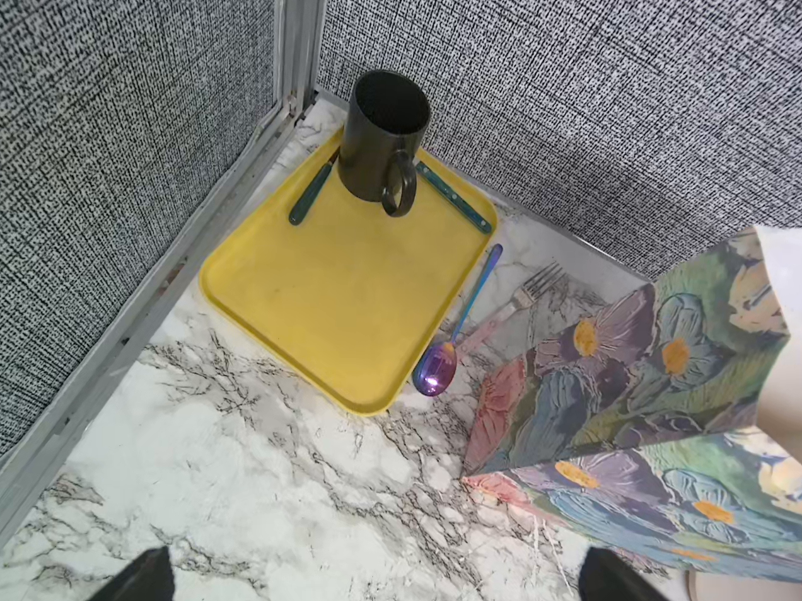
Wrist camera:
<question>What distance is the floral paper bag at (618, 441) from the robot's fingertips?</question>
<answer>about 189 mm</answer>
